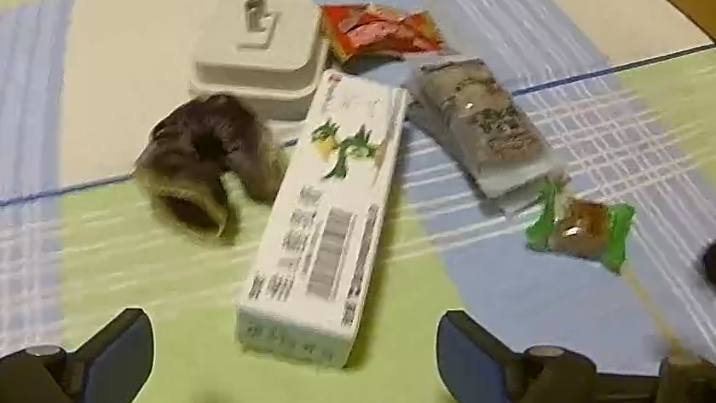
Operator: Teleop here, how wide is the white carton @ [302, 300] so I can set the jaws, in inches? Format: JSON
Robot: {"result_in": 1.5}
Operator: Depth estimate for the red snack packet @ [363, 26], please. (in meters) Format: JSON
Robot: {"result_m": 0.311}
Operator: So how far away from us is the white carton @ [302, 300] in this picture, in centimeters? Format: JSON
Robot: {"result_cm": 20.0}
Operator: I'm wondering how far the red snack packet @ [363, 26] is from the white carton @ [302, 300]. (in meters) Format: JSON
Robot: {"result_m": 0.161}
